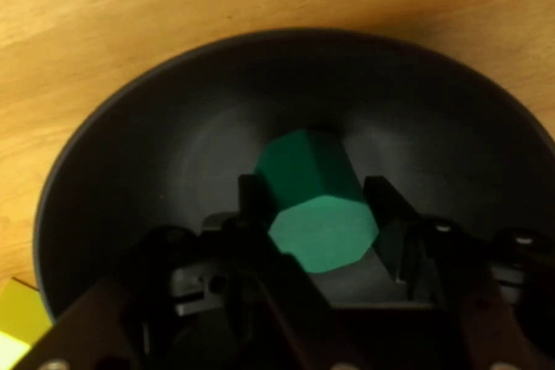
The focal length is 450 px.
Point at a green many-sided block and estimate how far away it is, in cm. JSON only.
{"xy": [324, 227], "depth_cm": 14.5}
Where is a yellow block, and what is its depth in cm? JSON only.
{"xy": [16, 323], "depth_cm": 23.3}
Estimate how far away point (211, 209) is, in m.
0.208
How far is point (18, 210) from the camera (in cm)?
22.5
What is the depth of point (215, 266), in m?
0.117
